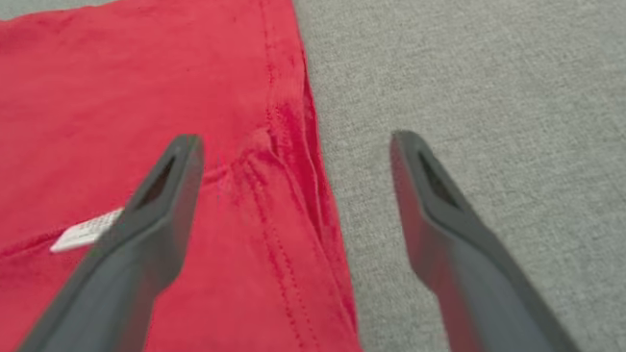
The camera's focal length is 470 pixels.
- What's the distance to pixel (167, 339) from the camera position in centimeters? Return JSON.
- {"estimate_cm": 15.5}
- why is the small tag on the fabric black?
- the small tag is actually white, not black.
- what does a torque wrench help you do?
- it lets you tighten a bolt or nut to a specific torque.
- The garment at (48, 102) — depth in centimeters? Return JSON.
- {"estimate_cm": 23.0}
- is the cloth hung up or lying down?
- lying down
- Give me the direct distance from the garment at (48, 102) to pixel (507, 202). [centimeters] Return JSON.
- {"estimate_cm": 21.5}
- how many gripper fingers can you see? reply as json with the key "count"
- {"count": 2}
